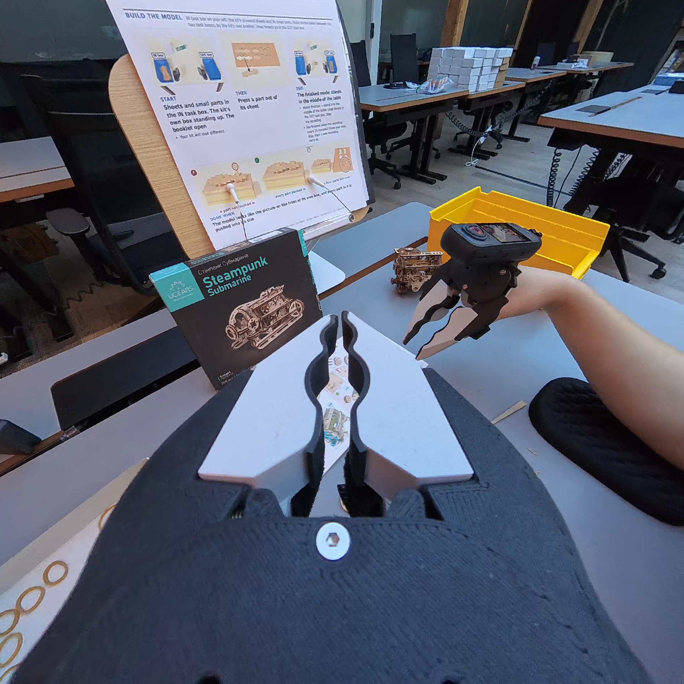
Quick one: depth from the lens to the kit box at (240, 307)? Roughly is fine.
The z-distance from the camera to the kit box at (240, 307) is 15 inches.
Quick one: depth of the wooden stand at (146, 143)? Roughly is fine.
The z-distance from the camera to the wooden stand at (146, 143) is 13 inches.
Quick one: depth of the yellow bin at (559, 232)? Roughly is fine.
The z-distance from the camera to the yellow bin at (559, 232) is 25 inches.
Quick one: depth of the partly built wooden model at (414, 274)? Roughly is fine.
The z-distance from the camera to the partly built wooden model at (414, 274) is 22 inches.
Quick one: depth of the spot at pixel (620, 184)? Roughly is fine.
The z-distance from the camera to the spot at pixel (620, 184) is 71 inches.
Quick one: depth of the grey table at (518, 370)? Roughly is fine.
The z-distance from the camera to the grey table at (518, 370) is 18 inches.
